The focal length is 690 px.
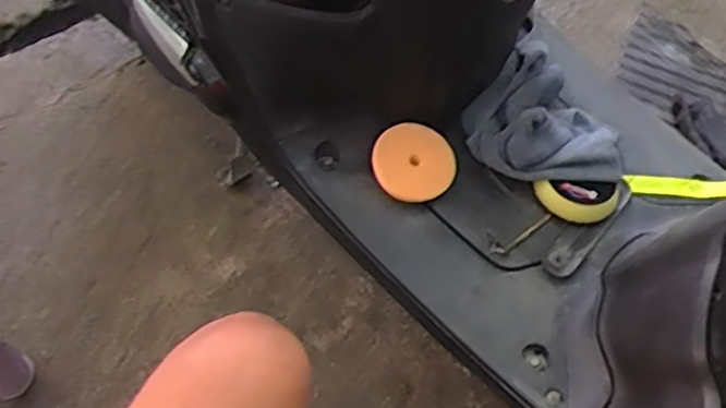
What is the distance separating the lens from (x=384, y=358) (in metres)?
0.971

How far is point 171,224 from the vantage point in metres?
1.040

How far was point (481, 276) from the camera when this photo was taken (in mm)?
719

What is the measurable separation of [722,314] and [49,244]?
870mm

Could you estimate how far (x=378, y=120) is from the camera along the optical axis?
757mm

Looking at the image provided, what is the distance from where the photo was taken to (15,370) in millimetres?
877

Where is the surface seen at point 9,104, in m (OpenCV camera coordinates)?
(-0.575, -0.162, 1.123)

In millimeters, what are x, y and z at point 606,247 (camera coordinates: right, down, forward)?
(267, 47, 757)

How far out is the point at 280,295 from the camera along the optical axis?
1017mm

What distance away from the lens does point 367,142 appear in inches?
30.06

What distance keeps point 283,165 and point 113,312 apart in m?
0.408

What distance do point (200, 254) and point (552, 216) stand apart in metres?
0.526

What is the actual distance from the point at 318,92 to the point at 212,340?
323 millimetres

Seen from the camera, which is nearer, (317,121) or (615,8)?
(317,121)

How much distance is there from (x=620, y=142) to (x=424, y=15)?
0.324 m

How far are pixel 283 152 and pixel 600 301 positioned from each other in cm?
36.3

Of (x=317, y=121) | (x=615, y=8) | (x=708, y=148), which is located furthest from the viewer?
(x=615, y=8)

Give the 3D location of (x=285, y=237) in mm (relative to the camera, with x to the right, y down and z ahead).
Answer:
(-120, 51, 1061)

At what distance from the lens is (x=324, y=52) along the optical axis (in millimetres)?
691

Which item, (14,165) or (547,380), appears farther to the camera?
(14,165)

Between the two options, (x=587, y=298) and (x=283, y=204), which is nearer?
(x=587, y=298)

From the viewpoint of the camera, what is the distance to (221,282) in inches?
40.01

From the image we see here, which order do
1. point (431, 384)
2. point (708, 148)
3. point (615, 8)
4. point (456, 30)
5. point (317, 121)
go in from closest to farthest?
point (456, 30) < point (317, 121) < point (431, 384) < point (708, 148) < point (615, 8)
